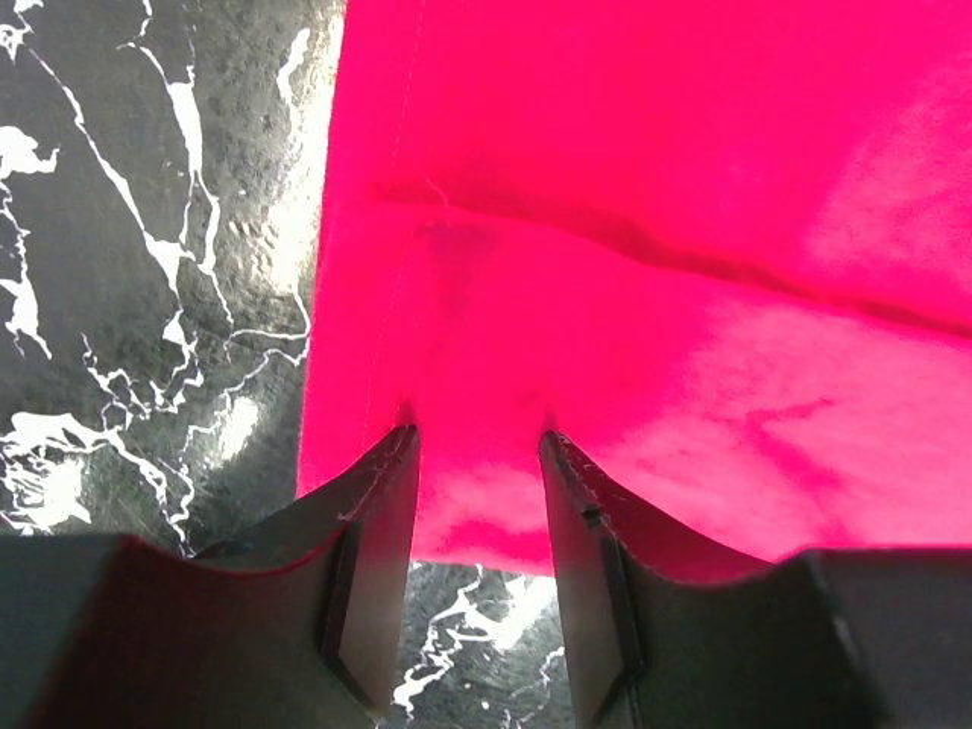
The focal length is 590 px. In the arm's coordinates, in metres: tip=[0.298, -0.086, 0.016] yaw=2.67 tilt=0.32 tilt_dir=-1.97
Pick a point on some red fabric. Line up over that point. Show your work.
Red fabric: pixel (662, 231)
Where the gripper would land: (481, 433)
Gap right in the image ~ 0.038 m
Gap up in the image ~ 0.055 m
Image right, in the arm's axes = (cos(yaw), sin(yaw)) = (cos(2.67), sin(2.67)) = (-0.891, 0.454)
Image up, in the arm's axes = (-sin(yaw), cos(yaw)) = (-0.454, -0.891)
Move = gap right * image right + gap up * image up = 0.038 * (-0.891, 0.454) + 0.055 * (-0.454, -0.891) = (-0.059, -0.032) m
Target = tip + move = (0.298, -0.086) + (-0.059, -0.032) = (0.239, -0.118) m
Distance to move = sqrt((-0.059)**2 + (-0.032)**2) = 0.067 m
Already lined up (within 0.02 m)? 0.067 >= 0.02, so no
